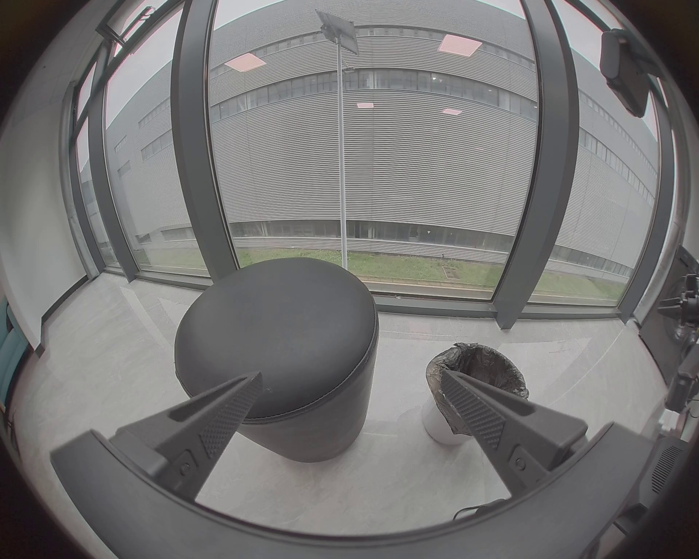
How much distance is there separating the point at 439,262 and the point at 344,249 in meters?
0.445

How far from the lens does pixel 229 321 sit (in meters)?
0.226

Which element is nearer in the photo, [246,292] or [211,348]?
[211,348]

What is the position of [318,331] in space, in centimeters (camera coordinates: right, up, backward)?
(-3.7, -5.9, -21.7)

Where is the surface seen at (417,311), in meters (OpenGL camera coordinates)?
(0.325, -0.145, -0.863)

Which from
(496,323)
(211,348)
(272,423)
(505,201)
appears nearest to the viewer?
(272,423)

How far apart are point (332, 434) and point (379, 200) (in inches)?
29.66

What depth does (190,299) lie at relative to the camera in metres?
0.983

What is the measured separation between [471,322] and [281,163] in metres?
1.120

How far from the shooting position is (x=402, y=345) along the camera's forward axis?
73.3 cm

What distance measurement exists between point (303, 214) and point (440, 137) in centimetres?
64.1

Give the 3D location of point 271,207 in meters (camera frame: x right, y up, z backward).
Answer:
(-0.359, 0.336, -0.801)

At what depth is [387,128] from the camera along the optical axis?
566 millimetres

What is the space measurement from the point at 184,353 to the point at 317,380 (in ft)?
0.583

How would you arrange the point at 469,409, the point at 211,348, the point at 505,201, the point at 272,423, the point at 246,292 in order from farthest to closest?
the point at 505,201 → the point at 246,292 → the point at 211,348 → the point at 272,423 → the point at 469,409

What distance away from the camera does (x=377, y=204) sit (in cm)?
73.3

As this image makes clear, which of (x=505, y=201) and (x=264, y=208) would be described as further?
(x=264, y=208)

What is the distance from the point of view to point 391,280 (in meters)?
0.907

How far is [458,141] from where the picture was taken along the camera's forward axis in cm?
53.9

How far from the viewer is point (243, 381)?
7.9cm

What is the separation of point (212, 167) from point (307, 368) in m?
1.013

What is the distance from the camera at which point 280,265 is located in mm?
342
